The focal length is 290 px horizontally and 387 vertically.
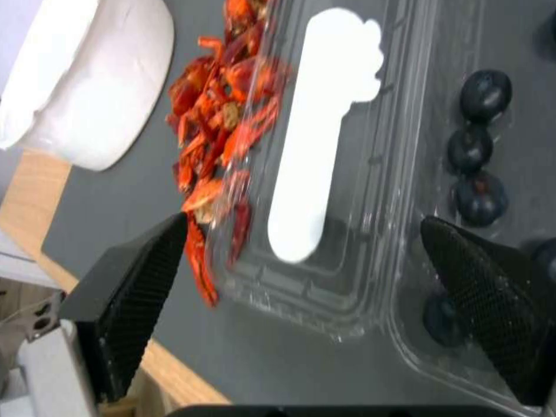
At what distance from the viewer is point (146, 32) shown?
30.6cm

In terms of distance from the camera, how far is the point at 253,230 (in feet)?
0.668

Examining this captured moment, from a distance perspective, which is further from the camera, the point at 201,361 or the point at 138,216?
the point at 138,216

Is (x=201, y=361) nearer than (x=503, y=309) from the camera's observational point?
No

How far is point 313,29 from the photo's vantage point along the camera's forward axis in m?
0.195

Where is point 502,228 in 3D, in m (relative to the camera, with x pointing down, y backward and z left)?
(0.007, -0.126, -0.100)

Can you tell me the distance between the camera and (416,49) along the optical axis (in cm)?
17.2

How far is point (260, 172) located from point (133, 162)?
0.630 ft

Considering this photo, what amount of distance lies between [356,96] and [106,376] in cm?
15.4

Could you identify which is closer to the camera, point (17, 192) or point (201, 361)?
point (201, 361)

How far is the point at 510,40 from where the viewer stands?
0.473ft

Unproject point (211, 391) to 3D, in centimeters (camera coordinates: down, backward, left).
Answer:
(9.1, -18.7, 4.4)

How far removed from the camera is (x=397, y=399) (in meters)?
0.131

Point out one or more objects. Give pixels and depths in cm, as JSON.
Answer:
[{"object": "white strip", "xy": [321, 132], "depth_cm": 17.3}]

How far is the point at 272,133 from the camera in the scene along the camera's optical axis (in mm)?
218

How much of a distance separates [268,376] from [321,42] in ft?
0.533

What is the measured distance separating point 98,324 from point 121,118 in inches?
11.32

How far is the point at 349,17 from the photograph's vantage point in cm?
18.4
